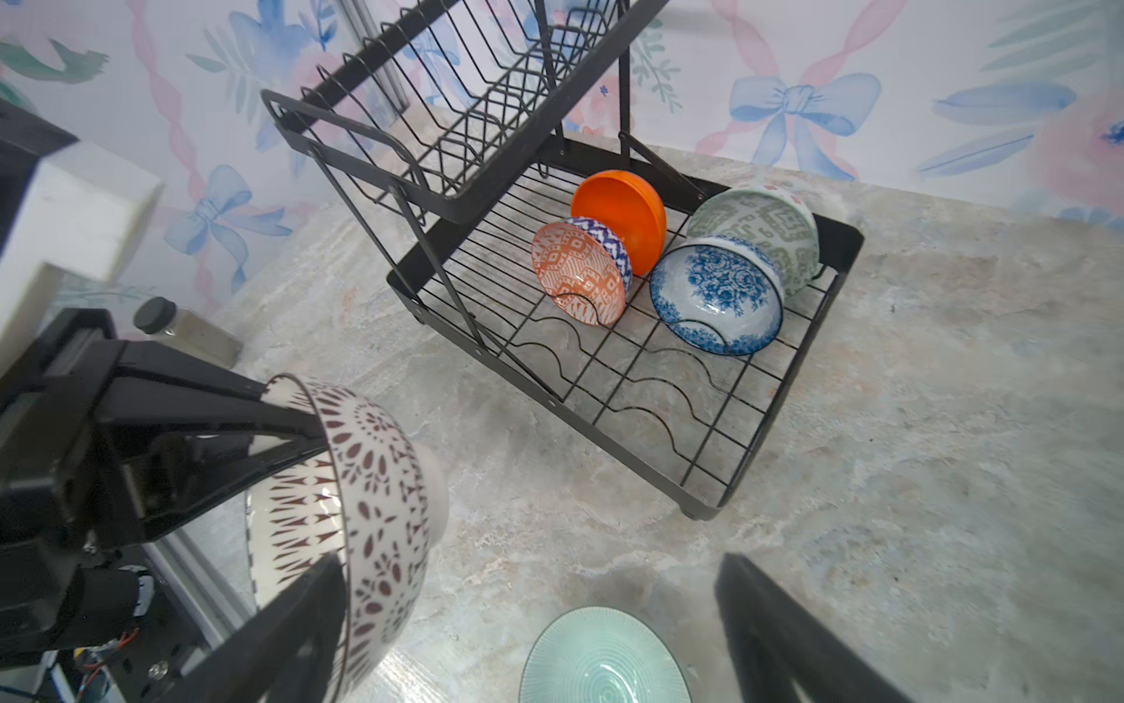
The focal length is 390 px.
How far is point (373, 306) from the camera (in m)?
0.540
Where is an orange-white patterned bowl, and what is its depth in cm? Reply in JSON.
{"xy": [575, 267], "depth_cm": 45.2}
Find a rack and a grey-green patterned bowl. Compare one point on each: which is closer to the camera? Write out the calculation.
Rack: at (681, 408), depth ≈ 38.7 cm
Grey-green patterned bowl: at (763, 215), depth ≈ 34.9 cm
Comparison: 34.9 < 38.7
Closer: grey-green patterned bowl
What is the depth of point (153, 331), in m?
0.470
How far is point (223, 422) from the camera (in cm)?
15.7
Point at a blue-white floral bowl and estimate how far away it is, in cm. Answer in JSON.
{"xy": [716, 294], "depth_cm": 39.7}
